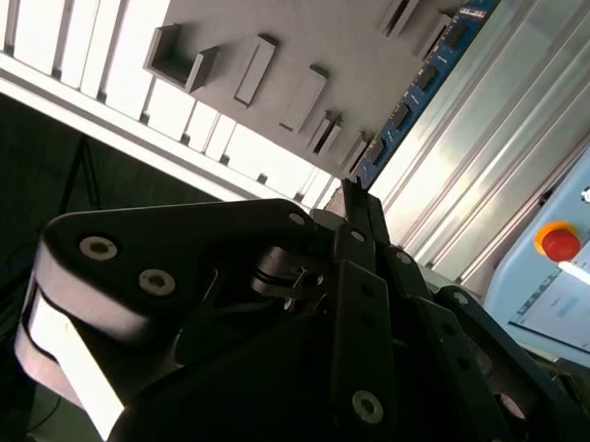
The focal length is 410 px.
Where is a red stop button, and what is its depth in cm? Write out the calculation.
Position in the image: (561, 244)
Endpoints: (548, 233), (573, 257)
Span in the image = √((573 - 548)² + (257 - 233)²) = 35 px
True span ≈ 3.1 cm
Distance from the camera = focal length × true span / span in the image = 410 × 3.1 / 35 = 36.3 cm
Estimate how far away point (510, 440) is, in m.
0.072
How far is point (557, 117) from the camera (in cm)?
35.2
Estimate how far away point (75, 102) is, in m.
0.365
